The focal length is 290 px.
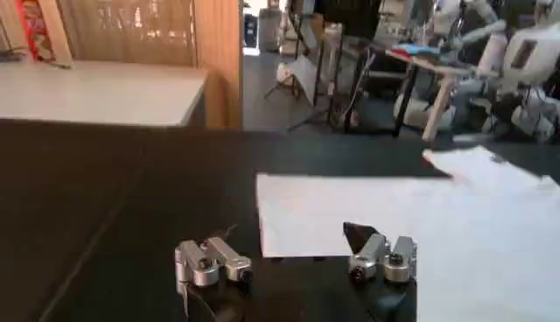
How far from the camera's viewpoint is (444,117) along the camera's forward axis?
9.594 ft

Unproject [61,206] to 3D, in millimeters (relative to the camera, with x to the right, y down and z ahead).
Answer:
(-299, 63, 396)

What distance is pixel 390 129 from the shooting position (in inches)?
115.65

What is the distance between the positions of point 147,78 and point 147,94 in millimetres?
182

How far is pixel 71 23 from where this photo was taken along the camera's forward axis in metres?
1.16

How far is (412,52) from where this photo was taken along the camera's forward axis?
1.83 m

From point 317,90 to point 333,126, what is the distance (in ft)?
3.04

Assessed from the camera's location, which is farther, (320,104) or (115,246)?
(320,104)

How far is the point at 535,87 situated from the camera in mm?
1486

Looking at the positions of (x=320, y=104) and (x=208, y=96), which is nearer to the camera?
(x=208, y=96)

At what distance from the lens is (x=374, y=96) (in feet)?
13.04

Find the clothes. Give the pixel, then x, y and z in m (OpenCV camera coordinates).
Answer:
(420, 227), at (0.208, 0.097, 0.420)

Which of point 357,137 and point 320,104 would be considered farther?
point 320,104

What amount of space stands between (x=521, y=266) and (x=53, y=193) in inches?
25.49

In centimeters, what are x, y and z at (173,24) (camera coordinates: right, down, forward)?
(-45.0, -58.7, 123.7)

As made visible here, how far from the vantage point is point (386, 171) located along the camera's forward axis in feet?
1.81

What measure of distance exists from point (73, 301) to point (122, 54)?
1.23 metres

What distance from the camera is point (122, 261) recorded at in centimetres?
32.9
